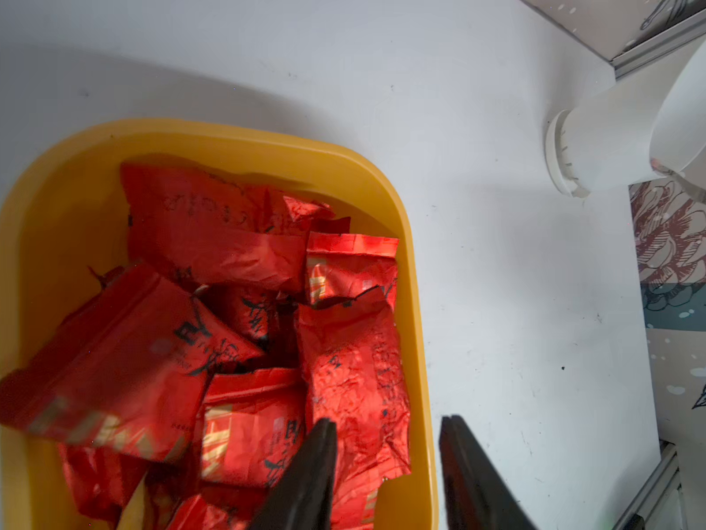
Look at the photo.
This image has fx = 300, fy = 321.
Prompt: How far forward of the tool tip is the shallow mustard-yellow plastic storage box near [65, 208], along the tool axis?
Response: 4.1 cm forward.

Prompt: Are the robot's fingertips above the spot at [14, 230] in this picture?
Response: No.

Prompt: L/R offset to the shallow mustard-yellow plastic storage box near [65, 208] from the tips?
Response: I'd say 11.9 cm left.

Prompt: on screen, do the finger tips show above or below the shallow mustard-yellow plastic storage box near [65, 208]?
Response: In the picture, the finger tips are below the shallow mustard-yellow plastic storage box near [65, 208].

